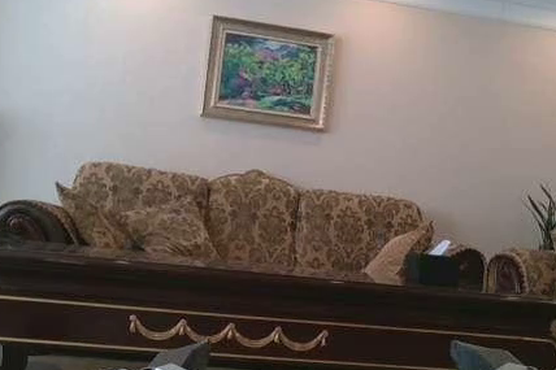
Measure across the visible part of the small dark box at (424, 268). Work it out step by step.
Actual size ≈ 15.1 cm
Edges: (406, 267), (459, 272)
Apparent size = sqrt((459 - 406)^2 + (272 - 267)^2) = 53 px
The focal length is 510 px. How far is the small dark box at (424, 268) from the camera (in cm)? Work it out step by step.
Distance from the camera = focal length * actual size / apparent size = 510 * 15.1 / 53 = 145.3 cm
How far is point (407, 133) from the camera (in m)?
3.48
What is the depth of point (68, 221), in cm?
236.1
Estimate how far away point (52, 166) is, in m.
3.15
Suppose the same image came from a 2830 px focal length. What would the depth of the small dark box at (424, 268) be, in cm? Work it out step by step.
Distance from the camera = focal length * actual size / apparent size = 2830 * 15.1 / 53 = 806.3 cm
